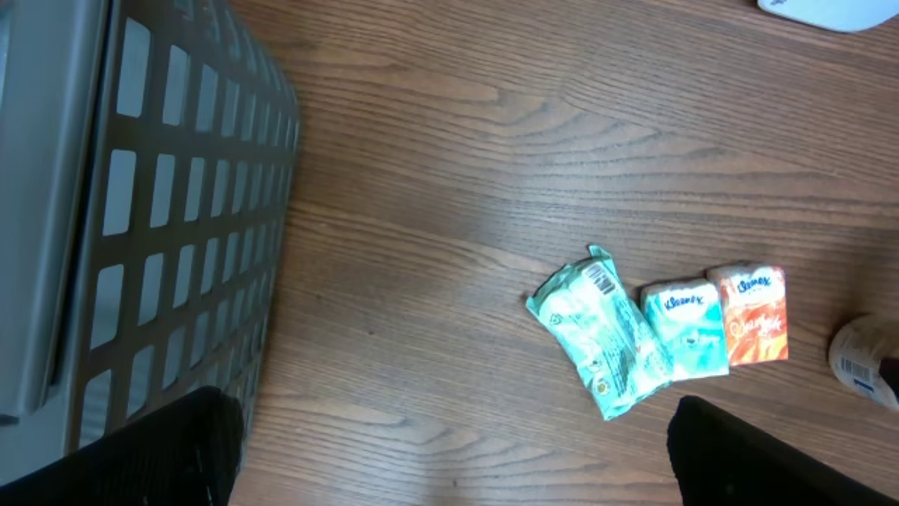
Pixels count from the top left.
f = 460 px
<question>Does the width of the teal foil packet at x=582, y=307 exceed 4 in?
[A] No
[B] Yes</question>
<answer>[A]</answer>
